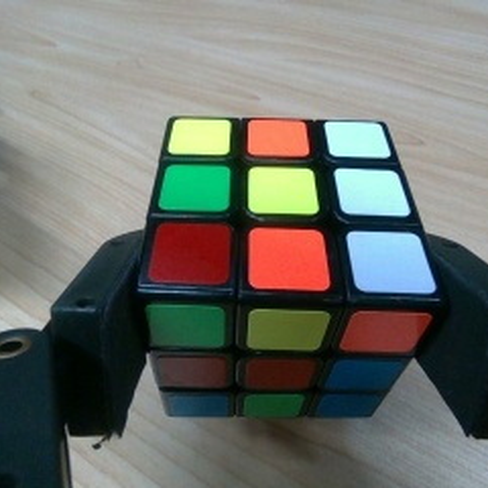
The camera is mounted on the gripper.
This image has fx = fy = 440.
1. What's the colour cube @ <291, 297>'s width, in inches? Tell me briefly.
Somewhere near 2.0 inches.
